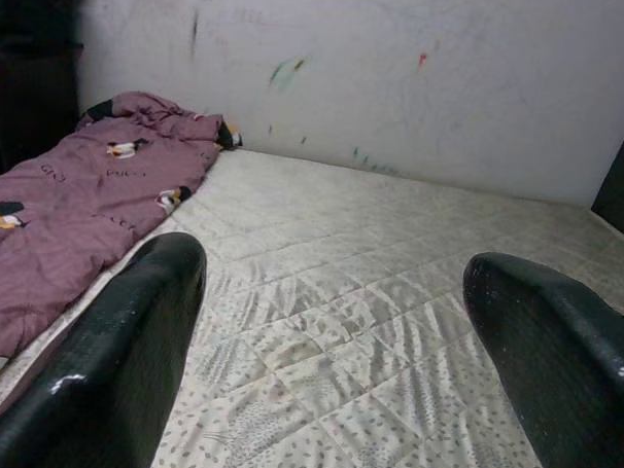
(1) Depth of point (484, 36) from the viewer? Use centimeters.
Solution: 124.8
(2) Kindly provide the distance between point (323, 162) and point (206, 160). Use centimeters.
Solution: 42.9
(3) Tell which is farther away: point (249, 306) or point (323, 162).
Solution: point (323, 162)
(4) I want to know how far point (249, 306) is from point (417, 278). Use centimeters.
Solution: 36.2
